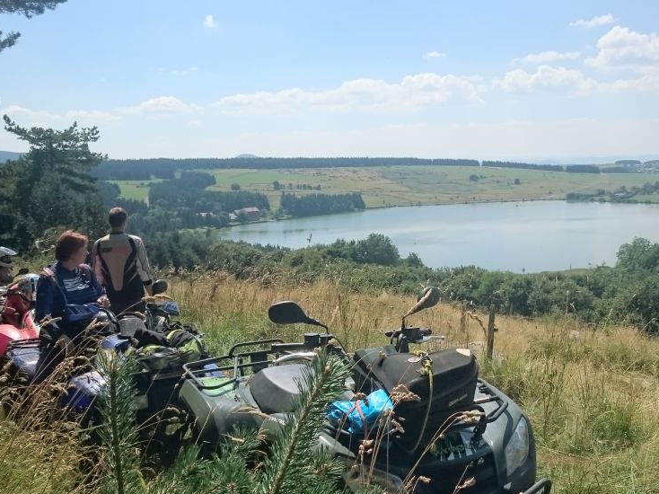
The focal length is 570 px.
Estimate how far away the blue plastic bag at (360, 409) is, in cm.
248.8
